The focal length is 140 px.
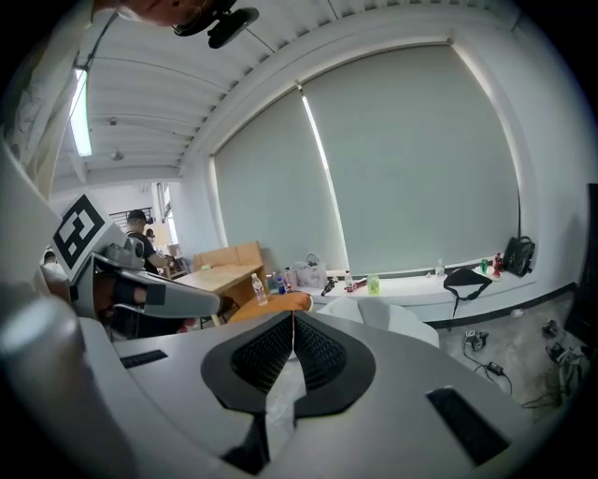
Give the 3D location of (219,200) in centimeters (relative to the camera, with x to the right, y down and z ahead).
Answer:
(-121.6, -58.7, 196.7)

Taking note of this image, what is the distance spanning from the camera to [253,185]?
160.3 centimetres

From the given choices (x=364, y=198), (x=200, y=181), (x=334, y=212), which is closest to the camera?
(x=364, y=198)

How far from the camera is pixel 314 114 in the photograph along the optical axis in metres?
1.089

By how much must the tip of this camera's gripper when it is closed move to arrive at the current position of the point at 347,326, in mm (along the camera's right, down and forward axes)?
(38, 3, -28)

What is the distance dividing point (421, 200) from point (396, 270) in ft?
1.999

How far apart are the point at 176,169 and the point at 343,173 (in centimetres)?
303.2

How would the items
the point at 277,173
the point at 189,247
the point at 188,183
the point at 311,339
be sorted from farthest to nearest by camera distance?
the point at 189,247
the point at 188,183
the point at 277,173
the point at 311,339

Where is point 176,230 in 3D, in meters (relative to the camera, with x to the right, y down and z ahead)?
(-2.947, -0.200, 2.784)

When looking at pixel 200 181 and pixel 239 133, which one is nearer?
pixel 239 133

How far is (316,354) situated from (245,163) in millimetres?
1962

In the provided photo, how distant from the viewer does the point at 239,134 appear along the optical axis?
155.7cm

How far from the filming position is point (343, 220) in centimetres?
119.5

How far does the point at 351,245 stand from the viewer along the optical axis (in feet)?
3.945

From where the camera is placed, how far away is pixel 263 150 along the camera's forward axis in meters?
1.444

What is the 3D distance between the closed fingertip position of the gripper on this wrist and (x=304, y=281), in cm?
136.9

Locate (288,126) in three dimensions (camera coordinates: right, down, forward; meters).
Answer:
(-0.106, -1.178, 1.255)

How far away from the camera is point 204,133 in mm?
1503

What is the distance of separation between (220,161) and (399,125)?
7.286ft

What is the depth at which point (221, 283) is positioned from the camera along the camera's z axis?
1.138 meters

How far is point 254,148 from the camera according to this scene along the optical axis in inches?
58.79

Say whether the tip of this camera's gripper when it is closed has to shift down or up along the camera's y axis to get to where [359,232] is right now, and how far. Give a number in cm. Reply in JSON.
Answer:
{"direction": "up", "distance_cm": 10.8}

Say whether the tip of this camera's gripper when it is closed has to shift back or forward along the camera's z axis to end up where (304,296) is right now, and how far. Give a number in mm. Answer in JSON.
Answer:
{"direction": "forward", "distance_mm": 894}

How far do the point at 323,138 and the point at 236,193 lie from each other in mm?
1272

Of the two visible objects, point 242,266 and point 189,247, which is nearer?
point 242,266

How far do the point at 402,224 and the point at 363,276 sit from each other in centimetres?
58.2

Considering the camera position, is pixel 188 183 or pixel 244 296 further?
pixel 188 183
